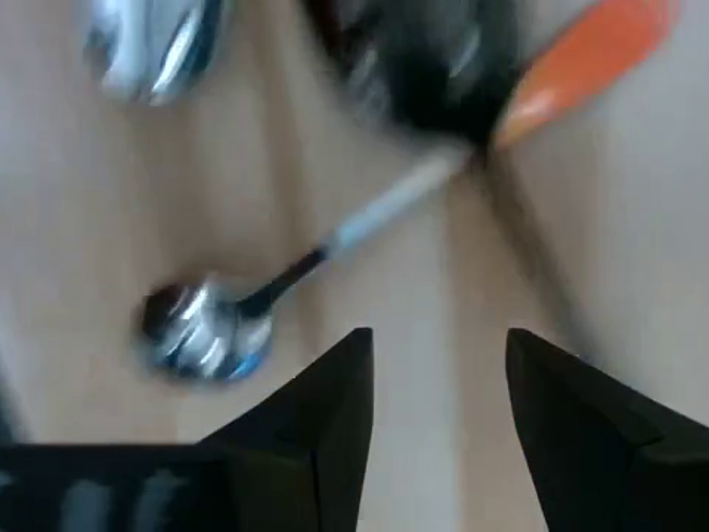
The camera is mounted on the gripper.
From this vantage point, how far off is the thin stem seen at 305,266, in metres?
The thin stem seen at 305,266 sits about 0.133 m away.
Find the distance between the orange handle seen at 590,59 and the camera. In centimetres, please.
The depth is 10.8 cm.
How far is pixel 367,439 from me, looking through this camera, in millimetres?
I'd say 94 mm.
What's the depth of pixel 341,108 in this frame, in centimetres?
The camera is 12.0 cm from pixel 341,108.
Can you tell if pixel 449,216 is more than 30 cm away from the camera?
no
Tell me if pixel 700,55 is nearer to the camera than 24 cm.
yes
